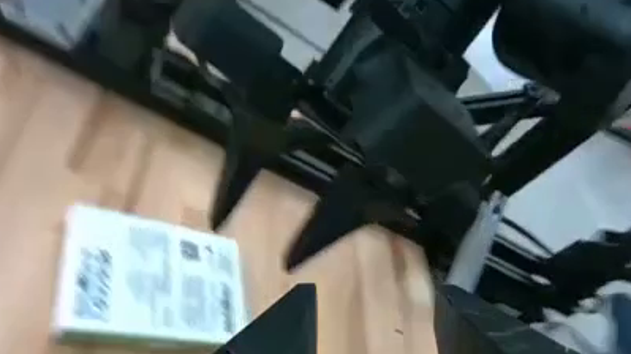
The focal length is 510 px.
What lateral offset do the fingertips have to make up to be aligned with the packet? Tell me briefly.
Answer:
12.5 cm left.
how much further does the gripper need to advance to be level with the packet
Tell me briefly.
Answer:
Roughly 18.7 cm ahead of the tips.
